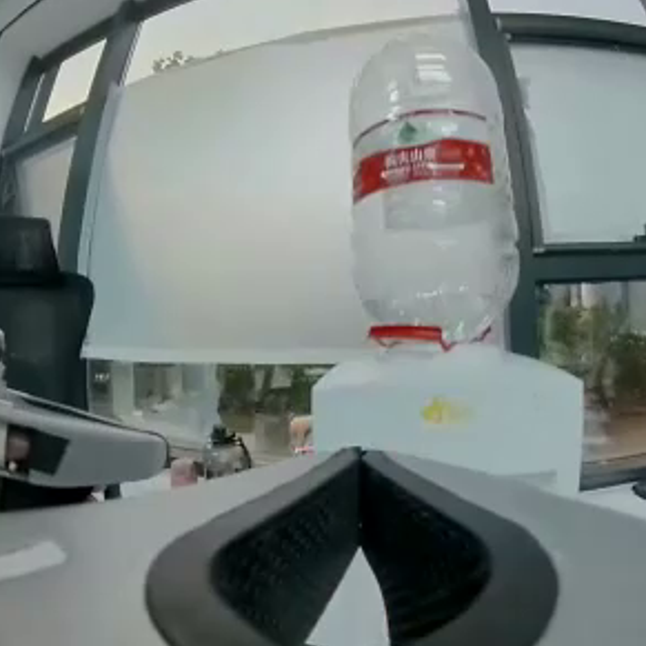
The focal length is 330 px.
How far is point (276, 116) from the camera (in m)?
1.062
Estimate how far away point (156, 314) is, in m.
1.106
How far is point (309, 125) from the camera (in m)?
1.036
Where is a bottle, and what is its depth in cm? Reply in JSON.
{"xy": [433, 212], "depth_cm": 38.5}
